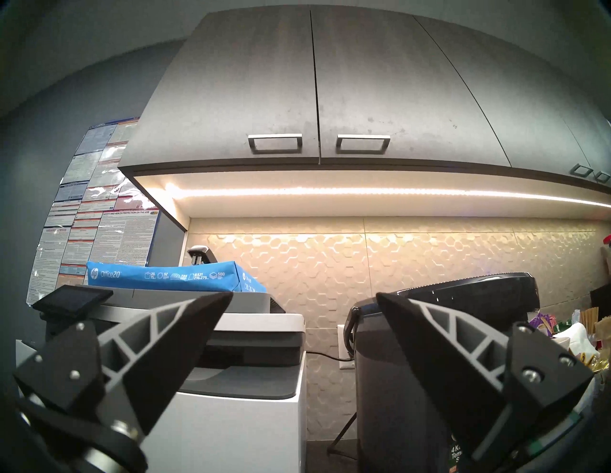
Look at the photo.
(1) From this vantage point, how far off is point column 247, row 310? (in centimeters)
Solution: 31.3
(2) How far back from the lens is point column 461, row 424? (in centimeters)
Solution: 5.6
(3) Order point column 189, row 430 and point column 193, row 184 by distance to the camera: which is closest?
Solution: point column 189, row 430
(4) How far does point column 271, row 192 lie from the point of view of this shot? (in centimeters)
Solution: 63.1
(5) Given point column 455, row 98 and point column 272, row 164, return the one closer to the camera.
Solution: point column 272, row 164
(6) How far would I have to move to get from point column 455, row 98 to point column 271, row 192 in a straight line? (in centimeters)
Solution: 56.6
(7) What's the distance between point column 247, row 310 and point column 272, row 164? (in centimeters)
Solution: 30.6
